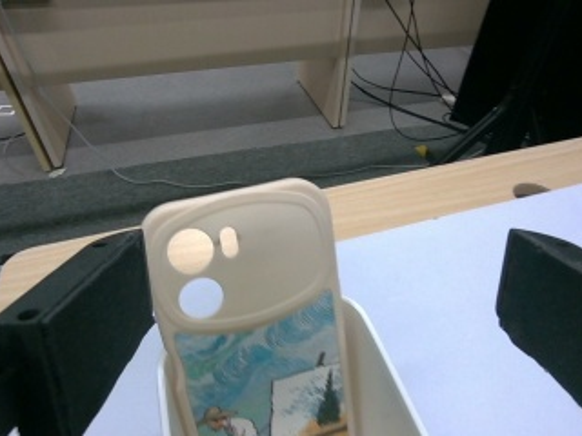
Point (142, 82) or the white bin seen at (381, 389): which one is nearer the camera? -> The white bin seen at (381, 389)
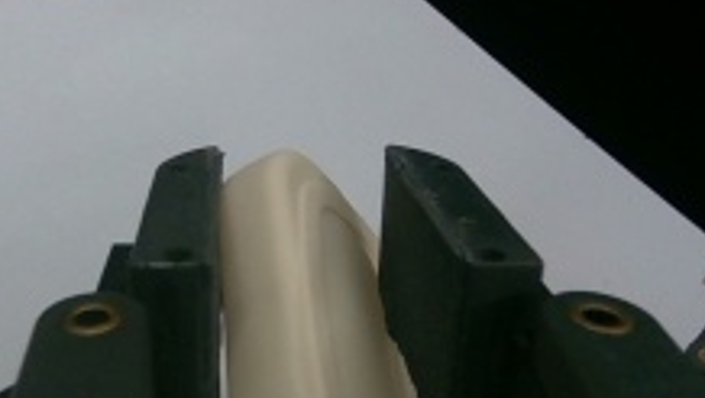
Point (625, 347) or point (224, 1): which one is nearer the camera? -> Point (625, 347)
